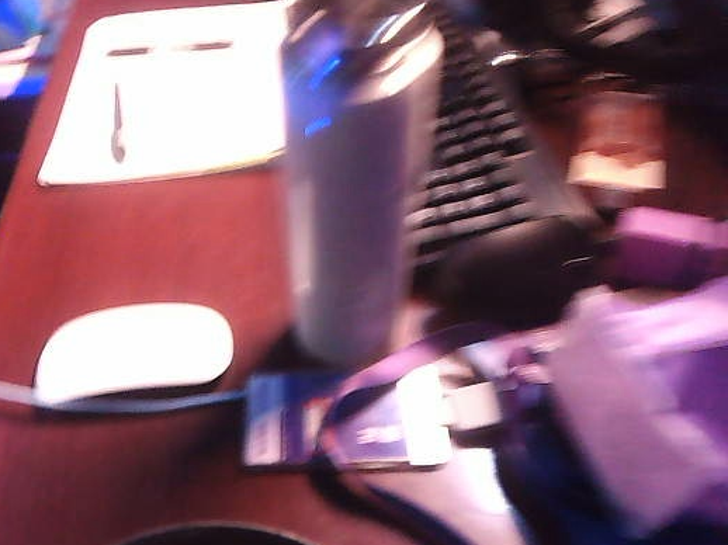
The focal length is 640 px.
Which of the white mouse or the white bottle near 360,62 leaves more empty space between itself and the bottom of the image? Answer: the white bottle
If the two objects were actually the same size, which would look bigger in the image, the white mouse or the white bottle near 360,62? Answer: the white bottle
If the image is revealed gradually from the bottom up, which of the white mouse or the white bottle near 360,62 appears last? Answer: the white bottle
To stretch a string straight from the camera to one object, which needs the longer string, the white mouse or the white bottle near 360,62? Answer: the white mouse
Putting the white mouse and the white bottle near 360,62 in a lunchbox without changing their sideways order in the image, on which side does the white bottle near 360,62 end up: left or right? Answer: right
If you cropped inward from the right edge of this photo, which would be cut off first, the white bottle near 360,62 or the white mouse? Answer: the white bottle
